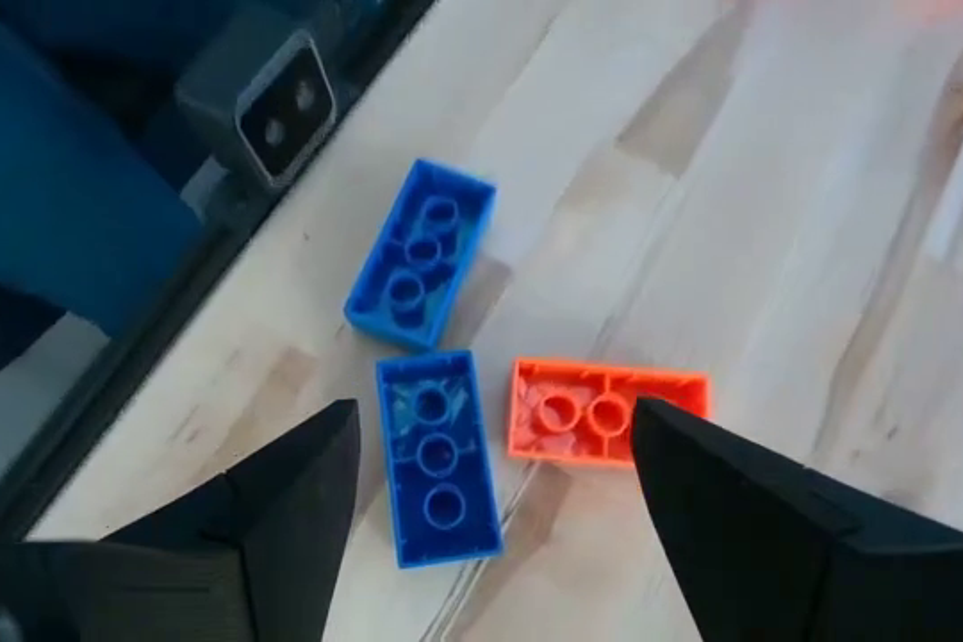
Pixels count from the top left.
pre-approach TCP alignment for the blue block located at (446, 525)	left: 1.1 centimetres, then down: 6.8 centimetres
the blue block located at (446, 525) distance from lens	18.2 centimetres
the red-orange block located at (573, 398) lateral side vs the fingertips	right
the red-orange block located at (573, 398) observed depth	18.8 centimetres
